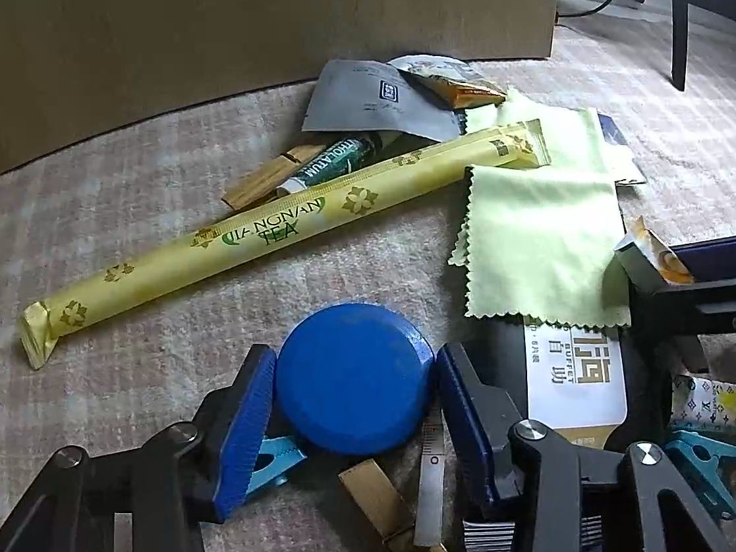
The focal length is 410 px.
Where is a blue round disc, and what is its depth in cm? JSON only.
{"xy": [354, 381], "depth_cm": 11.0}
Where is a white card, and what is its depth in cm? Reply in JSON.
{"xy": [574, 381], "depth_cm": 11.3}
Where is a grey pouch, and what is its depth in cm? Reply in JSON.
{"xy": [370, 97], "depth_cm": 18.0}
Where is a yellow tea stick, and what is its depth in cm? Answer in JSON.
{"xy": [284, 229], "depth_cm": 14.7}
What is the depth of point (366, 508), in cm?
9.6
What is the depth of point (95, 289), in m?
0.133
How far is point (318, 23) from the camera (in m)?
0.202
